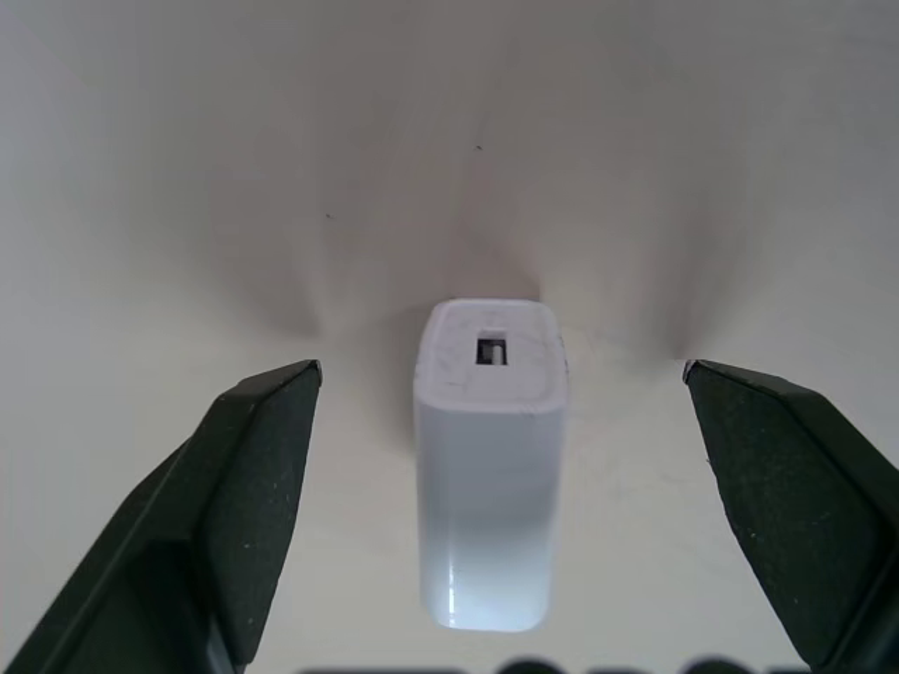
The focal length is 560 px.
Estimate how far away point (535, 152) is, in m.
0.094
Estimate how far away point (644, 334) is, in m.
0.110
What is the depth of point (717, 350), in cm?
10.8
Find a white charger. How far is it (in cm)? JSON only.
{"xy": [489, 464], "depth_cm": 8.2}
